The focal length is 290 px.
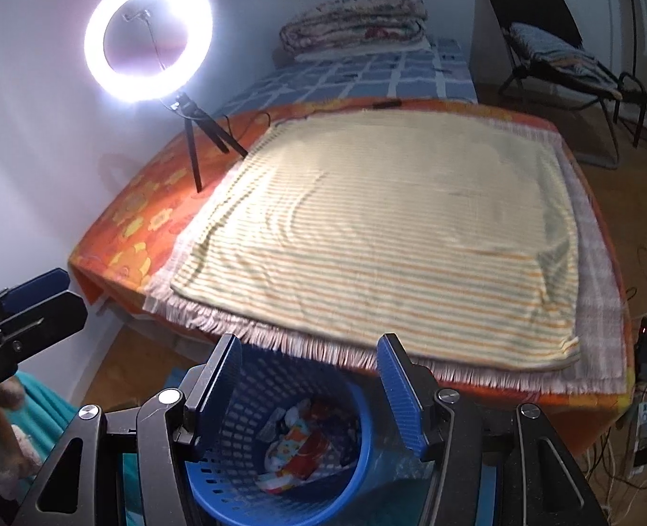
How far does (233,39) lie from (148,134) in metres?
0.690

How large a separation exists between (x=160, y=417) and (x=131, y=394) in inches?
32.40

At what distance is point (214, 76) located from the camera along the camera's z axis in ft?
3.313

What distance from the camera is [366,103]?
62.9cm

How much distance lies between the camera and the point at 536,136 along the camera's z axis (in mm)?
415

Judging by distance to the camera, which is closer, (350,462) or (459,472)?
(459,472)

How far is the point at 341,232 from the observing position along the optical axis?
1.198 feet

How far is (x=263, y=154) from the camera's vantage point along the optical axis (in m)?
0.548

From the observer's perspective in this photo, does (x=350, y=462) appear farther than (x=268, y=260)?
Yes

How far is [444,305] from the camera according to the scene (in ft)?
0.908

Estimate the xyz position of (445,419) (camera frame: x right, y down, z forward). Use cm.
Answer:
(3.5, 4.5, 6.9)

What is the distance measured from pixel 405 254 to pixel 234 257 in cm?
22.2

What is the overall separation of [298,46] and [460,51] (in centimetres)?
80.0

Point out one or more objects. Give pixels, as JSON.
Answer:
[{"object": "pale wall", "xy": [7, 138]}]

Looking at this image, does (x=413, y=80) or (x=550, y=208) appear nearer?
(x=550, y=208)

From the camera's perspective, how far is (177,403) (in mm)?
69

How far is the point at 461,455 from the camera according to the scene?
0.053 meters

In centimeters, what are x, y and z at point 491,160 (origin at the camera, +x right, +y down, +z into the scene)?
(27.2, -16.5, 39.4)
